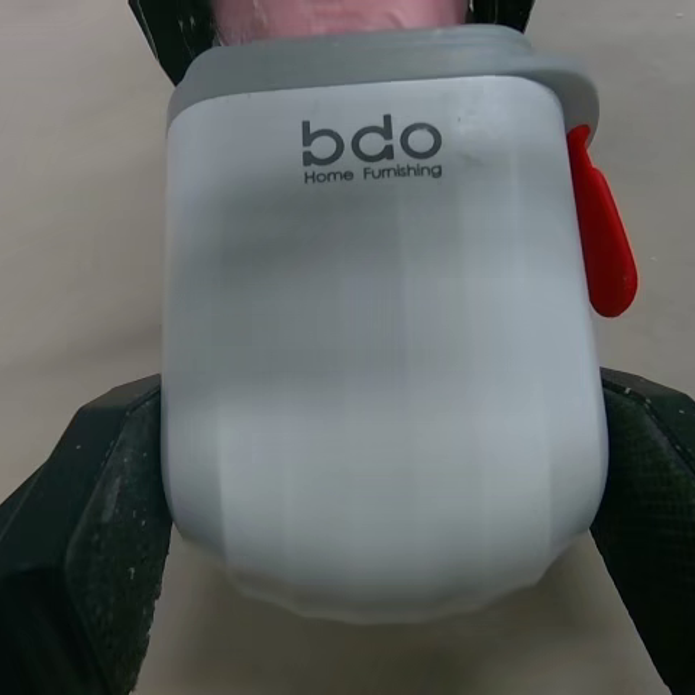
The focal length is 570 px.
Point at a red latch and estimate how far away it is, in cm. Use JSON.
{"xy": [607, 254], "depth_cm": 9.5}
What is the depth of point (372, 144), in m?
0.08
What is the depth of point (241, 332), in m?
0.07
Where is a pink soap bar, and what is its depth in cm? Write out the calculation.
Position in the image: (246, 20)
Edge pixels: (217, 22), (462, 22)
Span in pixels = 462 − 217 = 245 px
Actual span ≈ 4.5 cm
Distance = focal length × actual span ÷ span in pixels = 570 × 4.5 ÷ 245 = 10.5 cm
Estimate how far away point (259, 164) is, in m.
0.08
